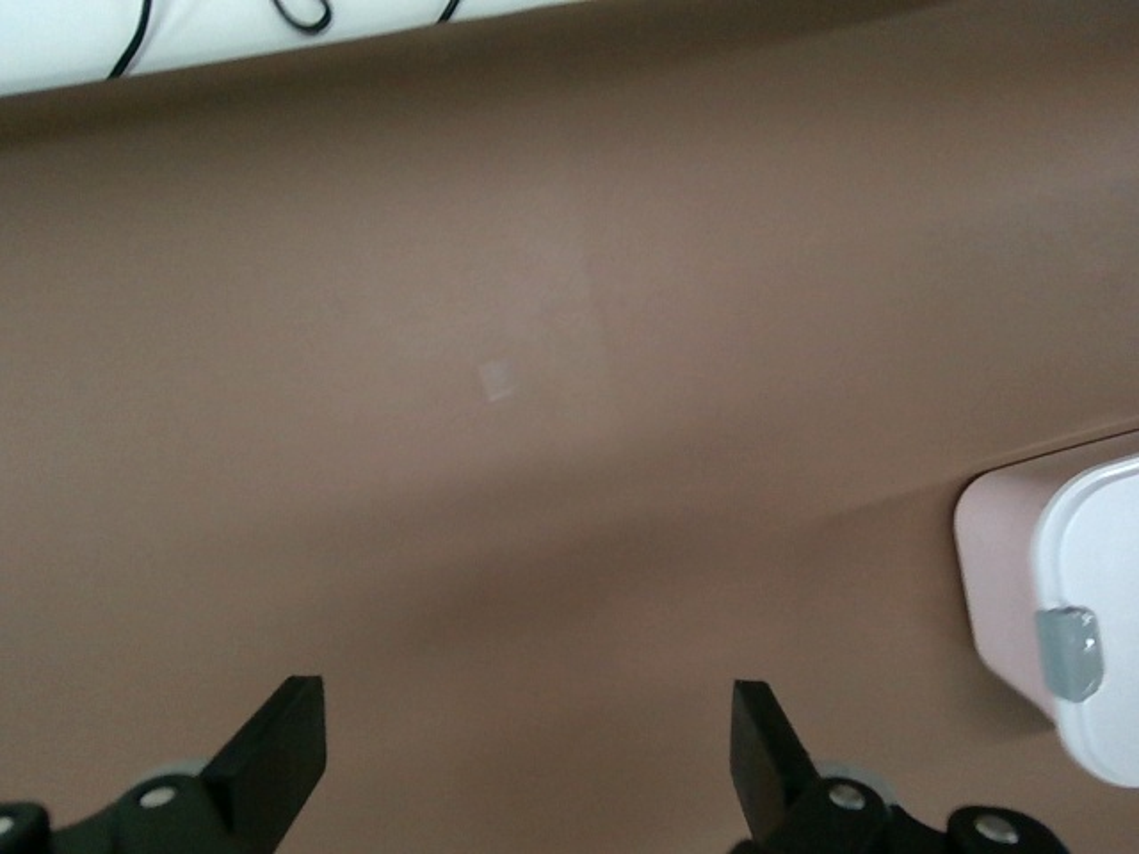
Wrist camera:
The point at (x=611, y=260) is 0.0 inches above the table.
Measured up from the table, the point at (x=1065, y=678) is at 5.5 inches.
